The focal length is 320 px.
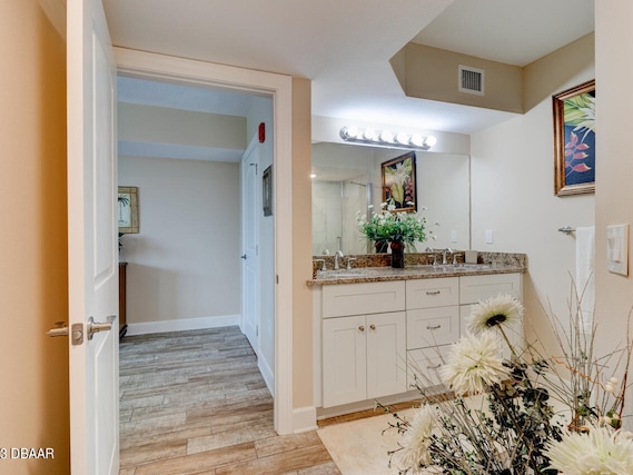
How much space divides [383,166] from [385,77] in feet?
3.14

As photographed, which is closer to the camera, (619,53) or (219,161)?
(619,53)

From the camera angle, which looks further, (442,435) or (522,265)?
(522,265)

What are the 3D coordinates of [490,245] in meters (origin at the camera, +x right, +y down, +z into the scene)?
(1.60, 0.07, 2.89)

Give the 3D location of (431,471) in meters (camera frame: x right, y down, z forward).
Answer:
(0.22, 0.44, 0.59)

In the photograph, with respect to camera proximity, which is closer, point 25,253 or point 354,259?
point 25,253

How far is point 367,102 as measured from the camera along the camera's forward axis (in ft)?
7.68

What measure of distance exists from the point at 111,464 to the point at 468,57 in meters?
3.25

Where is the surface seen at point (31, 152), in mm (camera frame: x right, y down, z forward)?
(-846, -252, 954)

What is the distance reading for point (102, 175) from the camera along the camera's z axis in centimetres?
117

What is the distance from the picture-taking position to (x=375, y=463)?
162 centimetres

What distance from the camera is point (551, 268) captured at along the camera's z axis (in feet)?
7.78

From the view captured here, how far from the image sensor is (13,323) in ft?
2.83

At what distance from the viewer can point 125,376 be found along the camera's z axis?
2.64 m

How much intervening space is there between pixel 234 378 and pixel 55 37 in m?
2.40

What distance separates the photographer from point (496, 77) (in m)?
2.50

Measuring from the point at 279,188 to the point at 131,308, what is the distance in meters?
2.88

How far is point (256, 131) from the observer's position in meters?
2.85

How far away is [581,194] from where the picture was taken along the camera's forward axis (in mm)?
2154

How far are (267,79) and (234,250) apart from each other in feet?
8.67

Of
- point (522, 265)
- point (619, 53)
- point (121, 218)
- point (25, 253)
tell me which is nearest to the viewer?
point (619, 53)

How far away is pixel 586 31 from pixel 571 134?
66 cm

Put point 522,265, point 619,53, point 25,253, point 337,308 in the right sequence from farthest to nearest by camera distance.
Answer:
point 522,265, point 337,308, point 25,253, point 619,53
